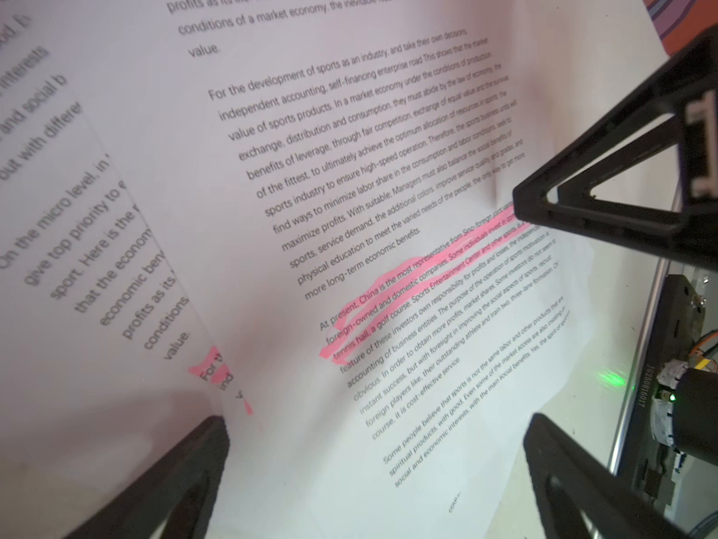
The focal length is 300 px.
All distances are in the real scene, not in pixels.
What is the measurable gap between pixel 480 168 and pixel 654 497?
0.275m

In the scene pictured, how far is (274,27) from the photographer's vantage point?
0.108m

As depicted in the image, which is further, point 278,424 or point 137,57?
point 278,424

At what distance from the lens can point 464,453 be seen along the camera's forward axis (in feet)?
0.504

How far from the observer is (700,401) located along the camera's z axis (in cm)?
20.6

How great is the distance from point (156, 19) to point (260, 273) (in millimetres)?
78

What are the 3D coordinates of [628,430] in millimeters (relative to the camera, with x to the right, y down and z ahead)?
(210, 117, 227)

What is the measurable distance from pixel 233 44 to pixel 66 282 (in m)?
0.085

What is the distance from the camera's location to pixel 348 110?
12.1 cm

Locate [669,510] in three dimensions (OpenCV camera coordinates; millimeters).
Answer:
(280, 203, 262)

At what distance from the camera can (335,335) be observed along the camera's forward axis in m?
0.121

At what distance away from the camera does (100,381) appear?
90 millimetres

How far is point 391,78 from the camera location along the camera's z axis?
0.423ft

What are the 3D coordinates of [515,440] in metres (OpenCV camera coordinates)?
(0.091, 0.092, 0.171)

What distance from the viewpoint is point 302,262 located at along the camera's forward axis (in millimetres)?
114

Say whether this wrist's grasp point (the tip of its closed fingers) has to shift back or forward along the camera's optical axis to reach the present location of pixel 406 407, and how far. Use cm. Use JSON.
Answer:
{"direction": "forward", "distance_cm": 4.2}

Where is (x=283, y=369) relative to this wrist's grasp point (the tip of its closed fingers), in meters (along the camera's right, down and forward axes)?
(-0.030, -0.015, 0.018)

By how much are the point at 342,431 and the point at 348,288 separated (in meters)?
0.054

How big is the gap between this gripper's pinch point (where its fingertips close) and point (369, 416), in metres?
0.035

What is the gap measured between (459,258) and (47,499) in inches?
6.36

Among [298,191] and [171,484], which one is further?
[298,191]

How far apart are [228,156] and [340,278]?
57 mm

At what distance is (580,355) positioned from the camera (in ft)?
0.650

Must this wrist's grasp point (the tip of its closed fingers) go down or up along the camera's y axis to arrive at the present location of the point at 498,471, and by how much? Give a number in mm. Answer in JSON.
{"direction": "down", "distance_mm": 55}

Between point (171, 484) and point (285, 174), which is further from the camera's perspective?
point (285, 174)
